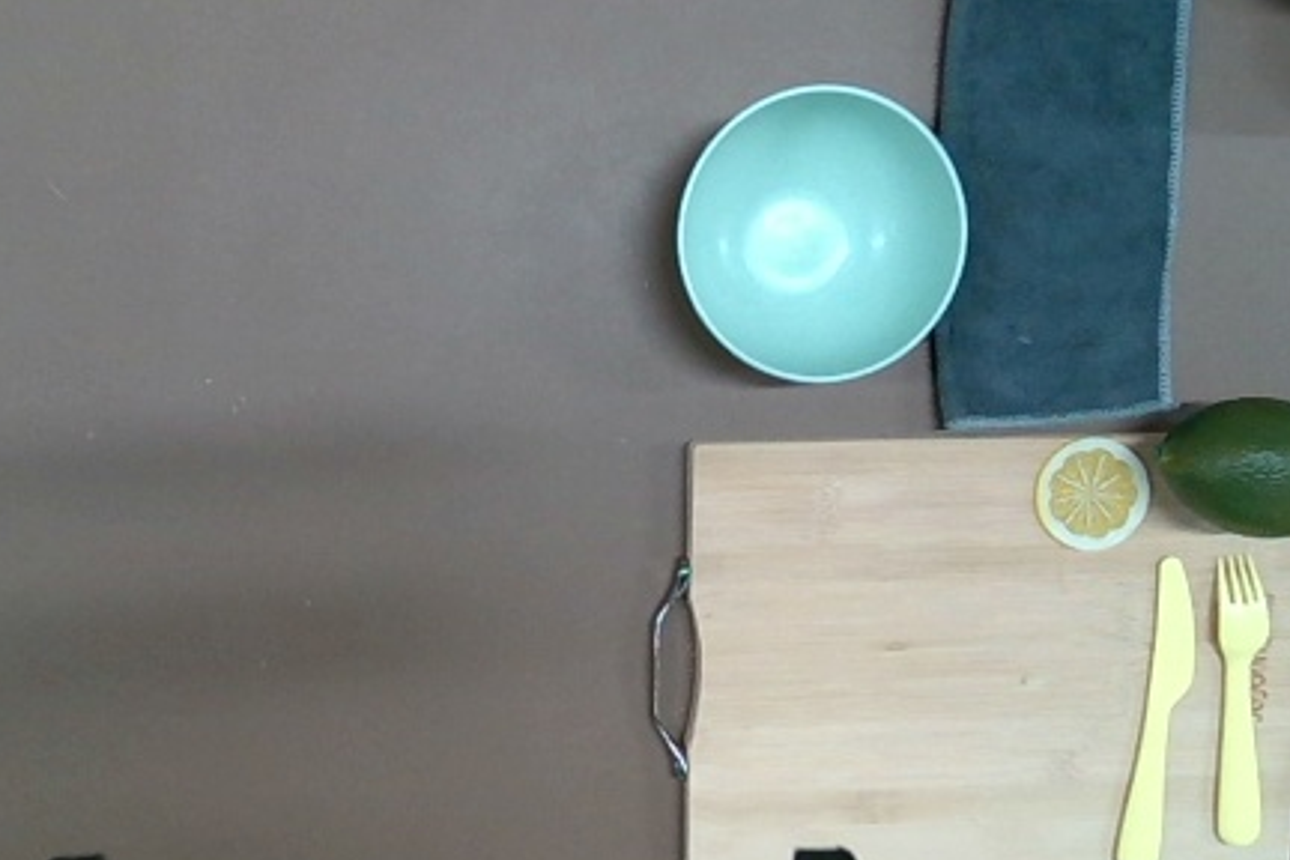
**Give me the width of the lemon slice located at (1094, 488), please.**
5.7 centimetres

